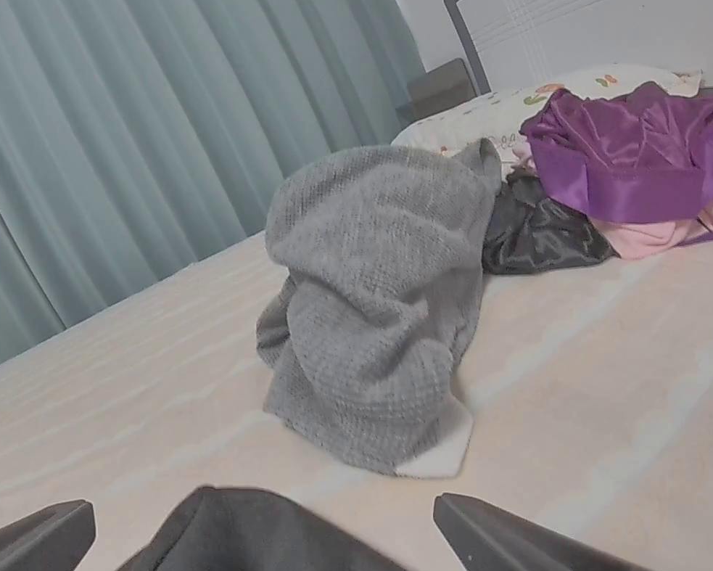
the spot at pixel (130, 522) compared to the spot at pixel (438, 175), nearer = the spot at pixel (130, 522)
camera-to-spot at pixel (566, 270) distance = 26.5cm
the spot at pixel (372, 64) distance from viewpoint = 139.1cm
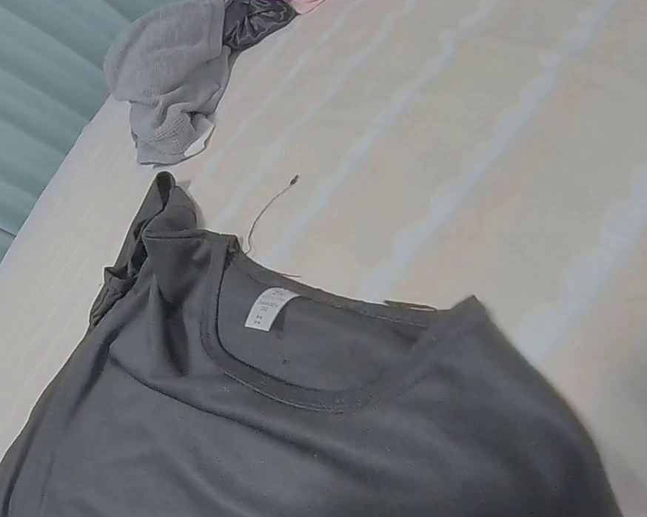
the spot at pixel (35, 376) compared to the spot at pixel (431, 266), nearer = the spot at pixel (431, 266)
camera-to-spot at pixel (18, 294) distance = 64.4cm
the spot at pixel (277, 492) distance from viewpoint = 15.4cm
